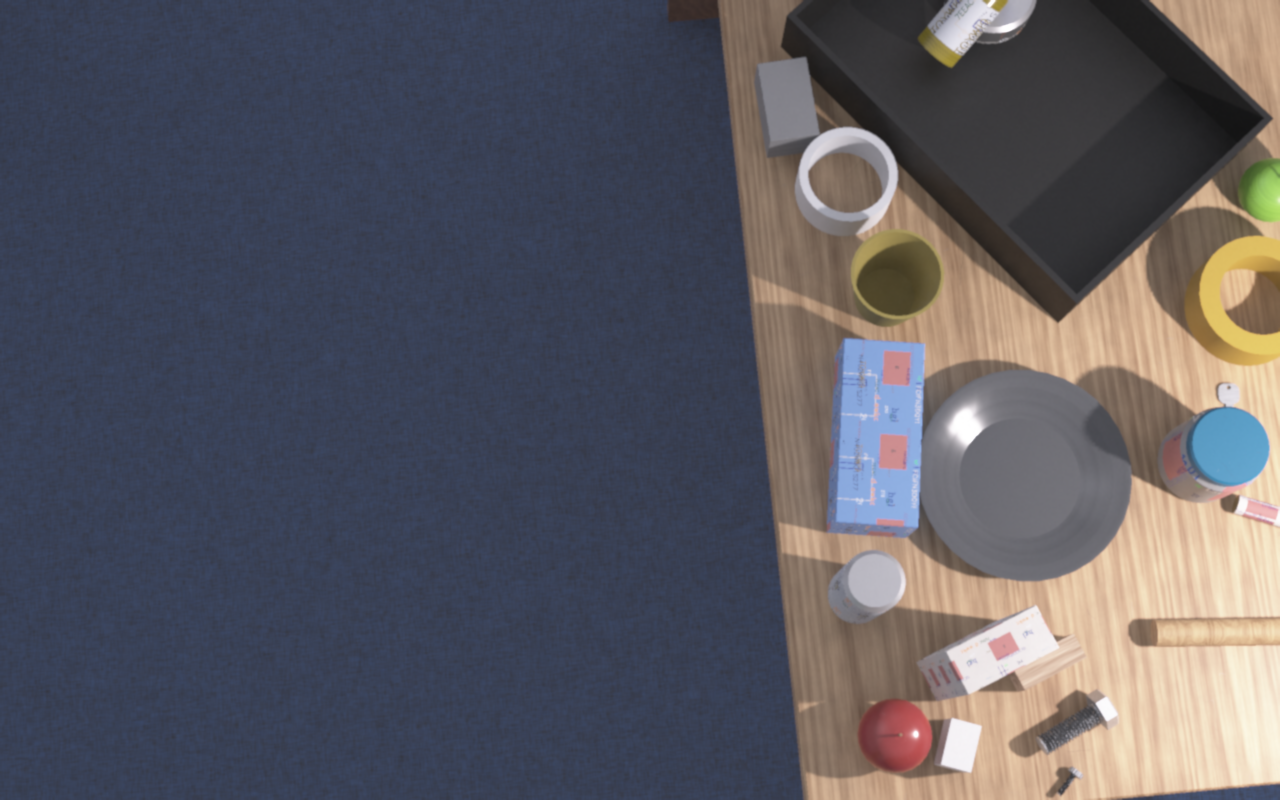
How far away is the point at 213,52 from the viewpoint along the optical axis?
2575 millimetres

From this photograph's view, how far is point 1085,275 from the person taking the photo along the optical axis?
170.8cm

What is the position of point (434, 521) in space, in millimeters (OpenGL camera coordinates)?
(-279, -165, -2441)

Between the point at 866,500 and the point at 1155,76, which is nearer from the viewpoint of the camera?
the point at 866,500

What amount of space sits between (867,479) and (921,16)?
0.481 meters

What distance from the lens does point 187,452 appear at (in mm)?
2459

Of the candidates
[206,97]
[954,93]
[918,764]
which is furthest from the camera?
[206,97]

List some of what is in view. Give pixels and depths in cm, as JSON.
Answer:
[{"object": "can", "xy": [866, 587], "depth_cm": 151.9}, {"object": "block", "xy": [957, 745], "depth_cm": 158.4}]

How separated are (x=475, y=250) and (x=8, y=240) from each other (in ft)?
2.148

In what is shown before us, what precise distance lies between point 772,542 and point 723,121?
1.980 feet

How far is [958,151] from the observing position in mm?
1733

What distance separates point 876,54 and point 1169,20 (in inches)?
10.81

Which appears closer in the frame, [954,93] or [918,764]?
[918,764]

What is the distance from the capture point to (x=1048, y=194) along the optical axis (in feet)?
5.657

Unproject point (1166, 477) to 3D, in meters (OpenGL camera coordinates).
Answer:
(0.484, -0.071, -1.654)

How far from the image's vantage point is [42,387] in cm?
247.8

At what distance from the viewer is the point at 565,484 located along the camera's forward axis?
245.1 cm

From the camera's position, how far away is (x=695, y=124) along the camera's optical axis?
2553mm
